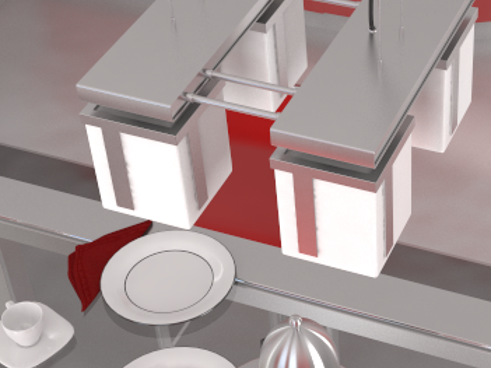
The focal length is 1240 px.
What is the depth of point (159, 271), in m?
1.982
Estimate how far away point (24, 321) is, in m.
1.859
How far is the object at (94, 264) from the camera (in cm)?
203.4
